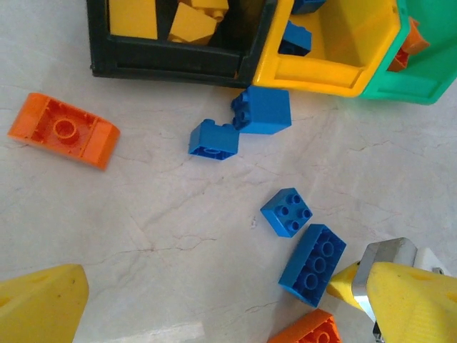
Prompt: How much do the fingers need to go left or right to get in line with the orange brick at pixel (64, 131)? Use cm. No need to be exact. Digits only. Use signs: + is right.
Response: -11

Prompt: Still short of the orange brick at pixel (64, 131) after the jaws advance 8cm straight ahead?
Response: yep

